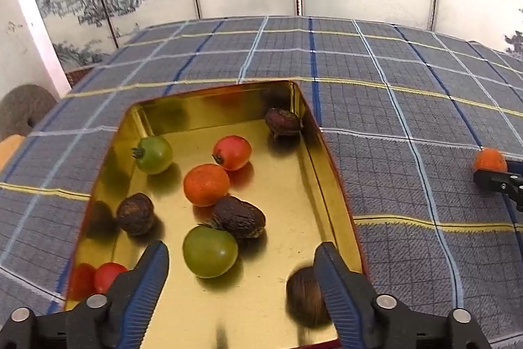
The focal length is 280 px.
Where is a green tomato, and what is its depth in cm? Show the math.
Location: (210, 251)
Edges: (182, 246), (235, 260)
Size in the image = sqrt((235 - 182)^2 + (260 - 246)^2) = 55 px
Physical size: about 3.6 cm
Depth = focal length * physical size / size in the image = 280 * 3.6 / 55 = 18.3 cm
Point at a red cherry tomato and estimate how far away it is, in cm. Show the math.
Location: (232, 150)
Edges: (220, 139), (245, 165)
Size in the image = sqrt((245 - 220)^2 + (165 - 139)^2) = 36 px
Physical size: about 3.1 cm
Depth = focal length * physical size / size in the image = 280 * 3.1 / 36 = 24.1 cm
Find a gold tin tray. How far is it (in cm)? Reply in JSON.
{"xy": [232, 317], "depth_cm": 16.7}
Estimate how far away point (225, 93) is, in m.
0.272
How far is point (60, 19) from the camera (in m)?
1.156
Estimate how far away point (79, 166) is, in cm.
29.3
